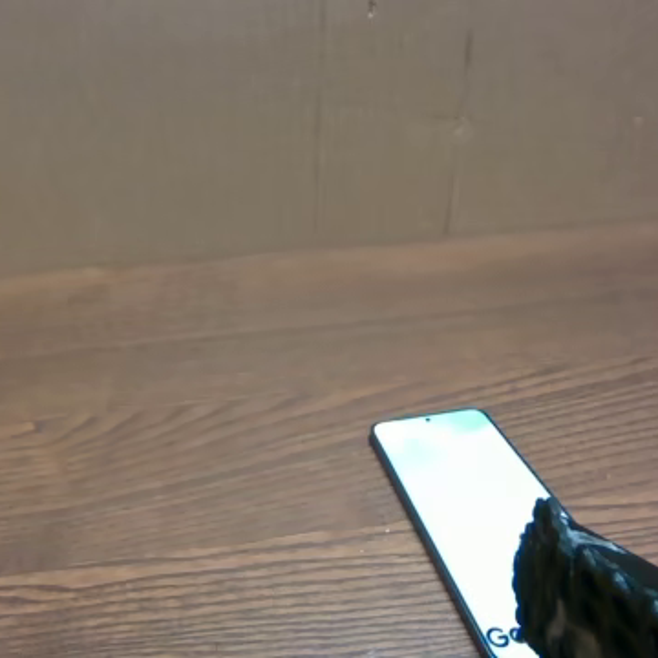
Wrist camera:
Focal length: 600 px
How long is a straight line from the fingertips to the phone at (468, 485) in centimeters? about 26.1 cm
